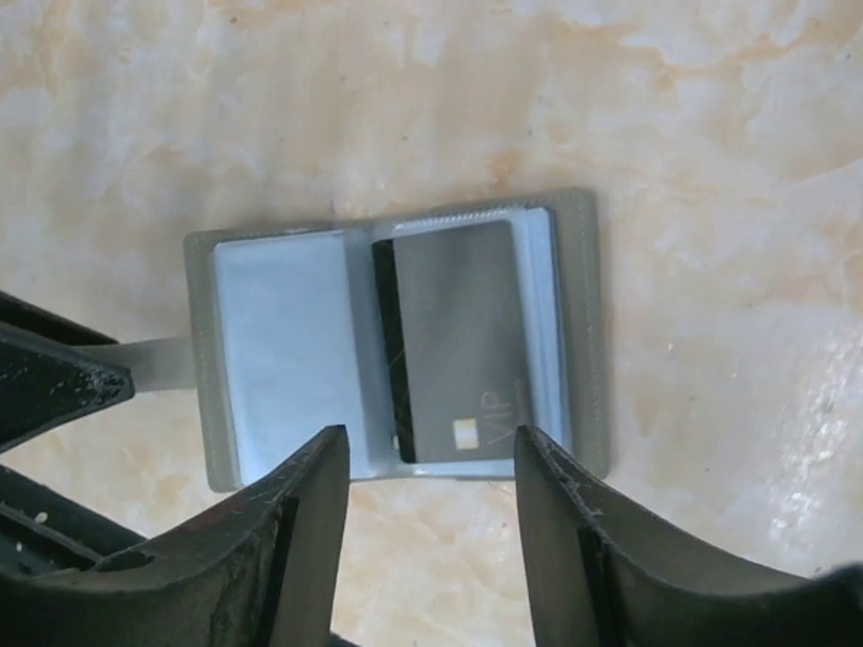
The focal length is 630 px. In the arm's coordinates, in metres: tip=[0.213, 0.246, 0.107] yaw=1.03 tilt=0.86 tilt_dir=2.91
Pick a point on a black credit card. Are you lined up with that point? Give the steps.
Black credit card: pixel (445, 269)
Spot straight below the gripper: (507, 396)
Error right in the picture: about -0.023 m
Error up in the picture: about 0.044 m
Picture right, in the arm's axes = (cos(yaw), sin(yaw)) = (cos(1.03), sin(1.03)) = (0.515, 0.857)
Picture up, in the arm's axes = (-sin(yaw), cos(yaw)) = (-0.857, 0.515)
Move = error right * picture right + error up * picture up = -0.023 * (0.515, 0.857) + 0.044 * (-0.857, 0.515) = (-0.050, 0.003) m
Target = tip + move = (0.213, 0.246) + (-0.050, 0.003) = (0.163, 0.249) m
Distance to move = sqrt((-0.050)^2 + 0.003^2) = 0.050 m
Lined up (within 0.02 m)? 0.050 >= 0.02, so no
